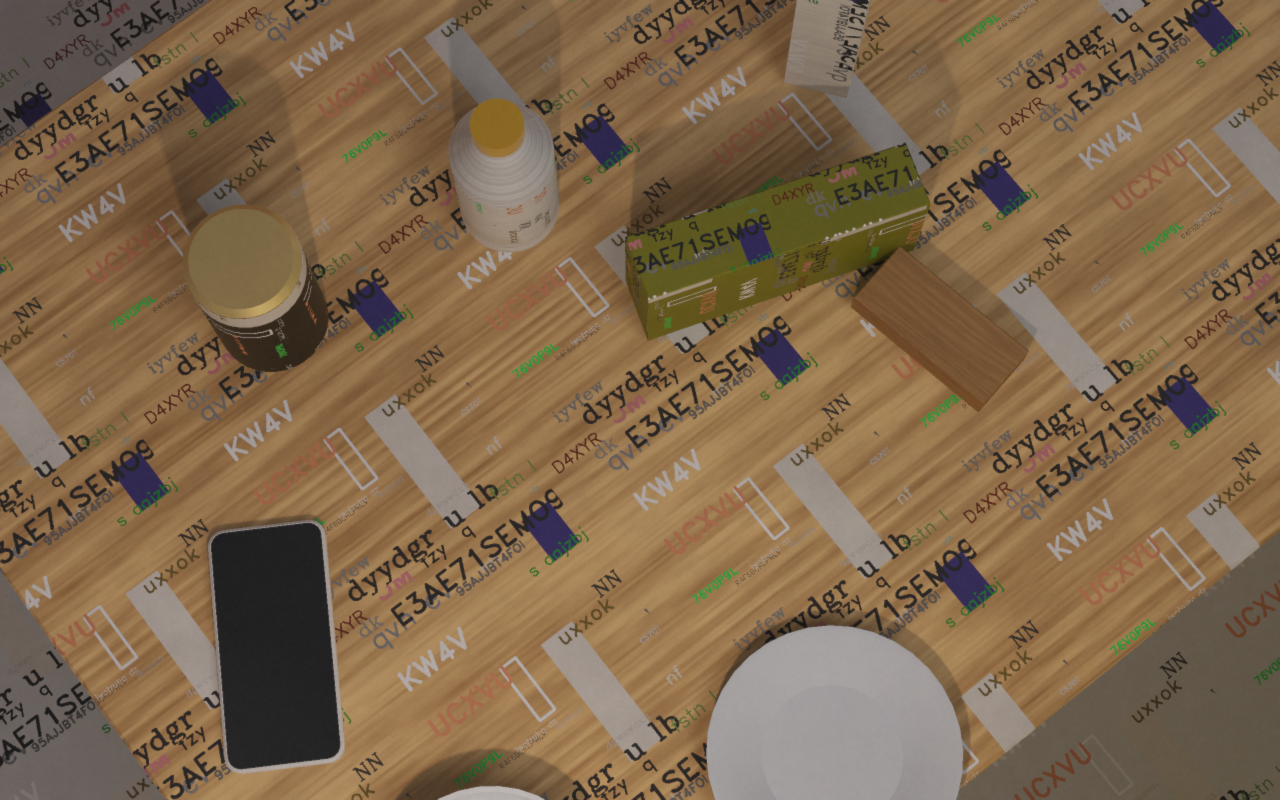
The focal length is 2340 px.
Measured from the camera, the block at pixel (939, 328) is 1.38 metres away.
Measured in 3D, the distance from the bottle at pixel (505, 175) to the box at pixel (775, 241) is 0.16 metres.
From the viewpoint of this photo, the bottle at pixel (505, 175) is 1.31 metres away.
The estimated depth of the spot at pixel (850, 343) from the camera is 1.40 metres.
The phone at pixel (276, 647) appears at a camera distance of 1.35 metres.
